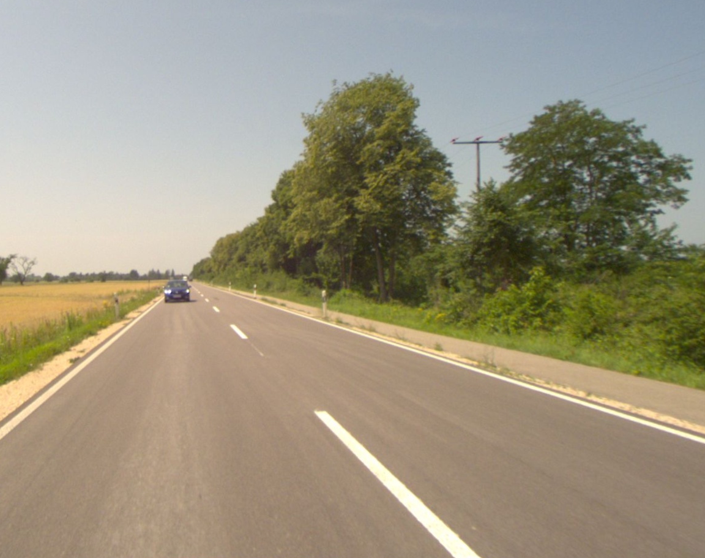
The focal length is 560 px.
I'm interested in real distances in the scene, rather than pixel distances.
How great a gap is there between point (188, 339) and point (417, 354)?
5839mm

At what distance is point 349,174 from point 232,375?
3417 cm

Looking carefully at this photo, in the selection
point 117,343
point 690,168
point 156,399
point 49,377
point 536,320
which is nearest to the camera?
point 156,399

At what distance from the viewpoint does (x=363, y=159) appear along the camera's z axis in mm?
39294

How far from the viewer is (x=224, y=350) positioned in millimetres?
12247

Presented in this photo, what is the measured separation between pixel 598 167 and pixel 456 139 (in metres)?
10.9

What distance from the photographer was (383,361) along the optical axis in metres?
11.9

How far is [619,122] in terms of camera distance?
1963 inches

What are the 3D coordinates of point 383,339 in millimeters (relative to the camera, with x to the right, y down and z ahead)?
(633, 1762, 17023)

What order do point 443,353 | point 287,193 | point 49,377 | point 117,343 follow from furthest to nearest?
point 287,193, point 443,353, point 117,343, point 49,377

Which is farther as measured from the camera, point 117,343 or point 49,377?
point 117,343

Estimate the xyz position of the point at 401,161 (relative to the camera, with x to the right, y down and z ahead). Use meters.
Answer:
(2.45, -7.42, 37.88)

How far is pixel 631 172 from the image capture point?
49.7 m

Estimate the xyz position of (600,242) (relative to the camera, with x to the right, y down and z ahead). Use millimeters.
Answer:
(18409, -2854, 52848)

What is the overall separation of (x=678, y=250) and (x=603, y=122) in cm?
1035

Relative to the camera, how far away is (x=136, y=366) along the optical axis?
9.99 metres

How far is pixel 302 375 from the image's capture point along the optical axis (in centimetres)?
950

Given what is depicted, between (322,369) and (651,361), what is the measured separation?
6325 mm

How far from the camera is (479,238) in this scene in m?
27.8

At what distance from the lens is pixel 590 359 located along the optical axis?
45.9ft

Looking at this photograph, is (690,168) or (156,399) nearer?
(156,399)

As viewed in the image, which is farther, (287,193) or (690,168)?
(287,193)

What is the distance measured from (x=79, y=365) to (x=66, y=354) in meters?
2.39
